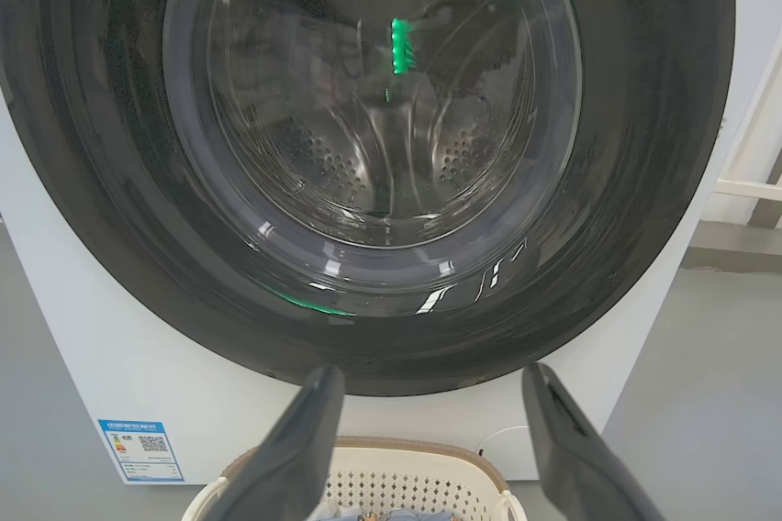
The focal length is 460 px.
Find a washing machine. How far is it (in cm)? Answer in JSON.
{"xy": [358, 175], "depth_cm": 40.5}
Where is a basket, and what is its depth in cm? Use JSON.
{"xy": [391, 473], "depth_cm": 50.6}
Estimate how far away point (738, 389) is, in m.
0.842
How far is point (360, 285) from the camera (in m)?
0.416
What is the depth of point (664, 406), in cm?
78.0
